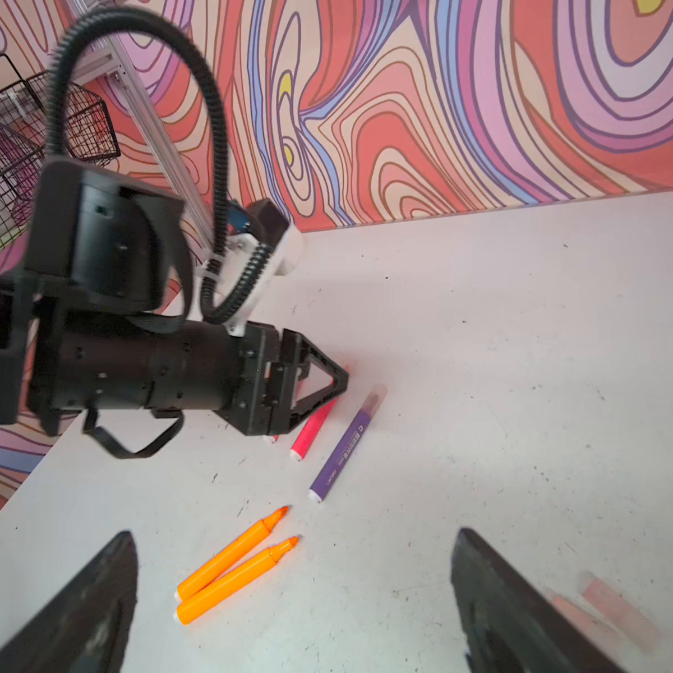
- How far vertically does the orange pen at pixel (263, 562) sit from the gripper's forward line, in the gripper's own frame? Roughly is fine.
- down 9 inches
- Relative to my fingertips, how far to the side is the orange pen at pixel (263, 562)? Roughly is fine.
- left 1 inch
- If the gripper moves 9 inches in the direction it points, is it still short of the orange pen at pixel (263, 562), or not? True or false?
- false
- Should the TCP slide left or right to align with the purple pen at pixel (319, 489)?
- right
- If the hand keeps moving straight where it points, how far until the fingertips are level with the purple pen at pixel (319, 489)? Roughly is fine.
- about 8 inches
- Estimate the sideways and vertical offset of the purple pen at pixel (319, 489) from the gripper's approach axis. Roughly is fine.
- right 1 inch, down 8 inches
